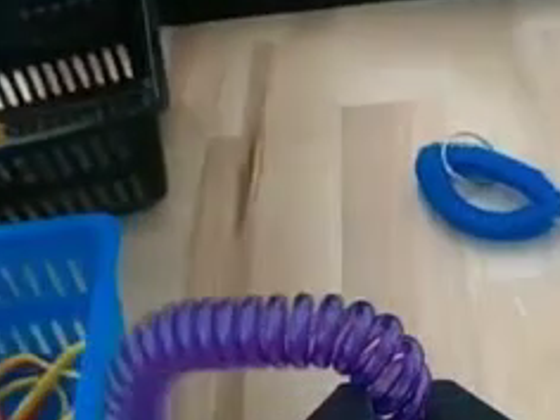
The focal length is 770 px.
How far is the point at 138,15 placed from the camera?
0.336 metres

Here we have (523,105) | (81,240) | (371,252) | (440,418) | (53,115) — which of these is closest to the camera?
(440,418)

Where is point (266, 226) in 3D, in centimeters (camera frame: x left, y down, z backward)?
(0.4, 0.7, -29.6)

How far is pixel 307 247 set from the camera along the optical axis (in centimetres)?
28.6

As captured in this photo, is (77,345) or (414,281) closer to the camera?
(77,345)

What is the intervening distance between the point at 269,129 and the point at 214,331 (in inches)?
9.39

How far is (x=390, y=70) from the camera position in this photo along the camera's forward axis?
1.166ft

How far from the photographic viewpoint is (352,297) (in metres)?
0.265

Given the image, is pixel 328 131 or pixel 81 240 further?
pixel 328 131

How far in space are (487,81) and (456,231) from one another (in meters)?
0.091

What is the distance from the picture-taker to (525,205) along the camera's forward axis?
0.280 metres

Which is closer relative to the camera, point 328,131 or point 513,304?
point 513,304

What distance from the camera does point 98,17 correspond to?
357mm

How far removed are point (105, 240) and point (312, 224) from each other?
95 millimetres

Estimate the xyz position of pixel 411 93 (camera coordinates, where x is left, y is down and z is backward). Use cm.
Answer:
(-5.8, -5.0, -34.0)

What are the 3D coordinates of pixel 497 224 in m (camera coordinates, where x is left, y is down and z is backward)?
(-0.077, 0.005, -0.269)

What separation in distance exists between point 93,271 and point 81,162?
6.0cm

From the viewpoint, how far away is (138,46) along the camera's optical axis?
358 mm

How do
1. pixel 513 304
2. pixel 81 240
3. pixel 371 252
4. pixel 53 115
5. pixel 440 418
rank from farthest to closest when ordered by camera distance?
pixel 53 115 → pixel 371 252 → pixel 513 304 → pixel 81 240 → pixel 440 418

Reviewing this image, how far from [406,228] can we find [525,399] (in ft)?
0.268

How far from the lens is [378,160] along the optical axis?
0.313 metres

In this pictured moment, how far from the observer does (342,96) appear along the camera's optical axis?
13.69 inches
